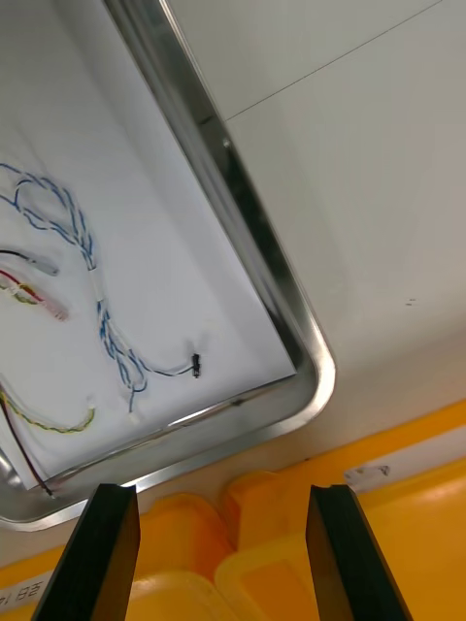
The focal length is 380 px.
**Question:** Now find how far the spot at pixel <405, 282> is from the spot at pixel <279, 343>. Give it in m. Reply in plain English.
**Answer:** A string stretched from the spot at pixel <279, 343> to the spot at pixel <405, 282> would measure 0.084 meters.

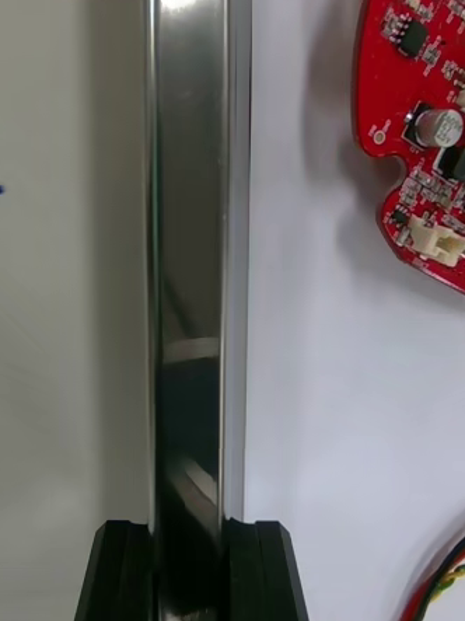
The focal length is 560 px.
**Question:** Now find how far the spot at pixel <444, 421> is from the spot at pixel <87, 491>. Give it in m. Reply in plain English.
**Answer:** A string stretched from the spot at pixel <87, 491> to the spot at pixel <444, 421> would measure 0.083 meters.

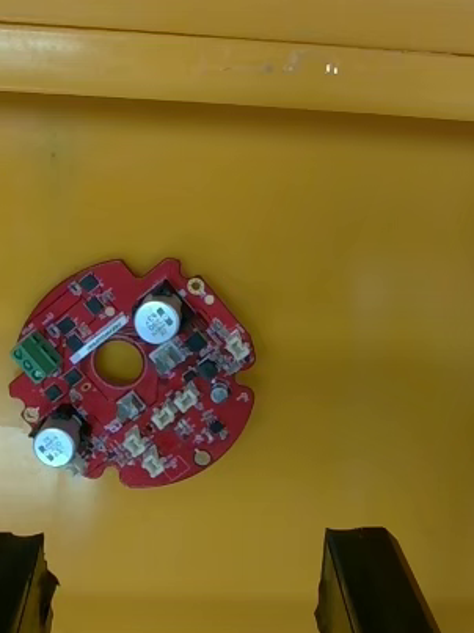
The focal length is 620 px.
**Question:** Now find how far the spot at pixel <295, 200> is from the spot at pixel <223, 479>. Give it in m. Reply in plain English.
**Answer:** A string stretched from the spot at pixel <223, 479> to the spot at pixel <295, 200> would measure 0.126 meters.

